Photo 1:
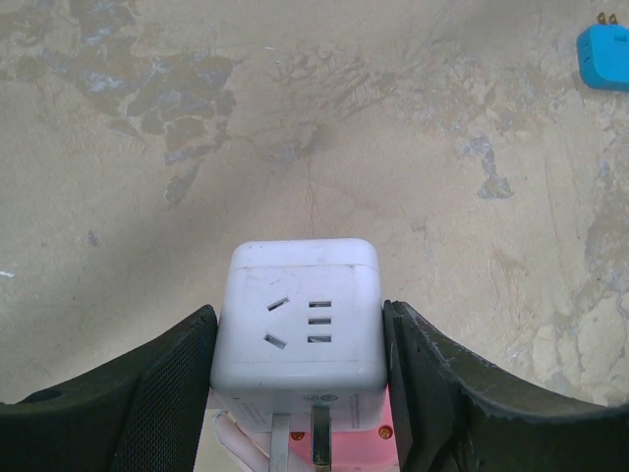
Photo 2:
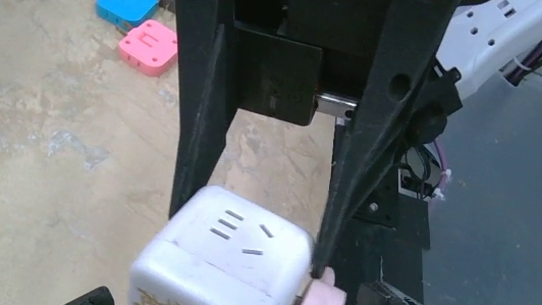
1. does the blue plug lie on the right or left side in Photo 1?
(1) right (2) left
1
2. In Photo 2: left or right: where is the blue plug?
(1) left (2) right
1
